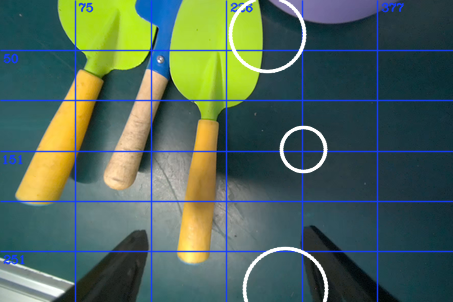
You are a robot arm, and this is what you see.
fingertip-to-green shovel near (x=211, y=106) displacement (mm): 9 to the left, 52 up and 78 forward
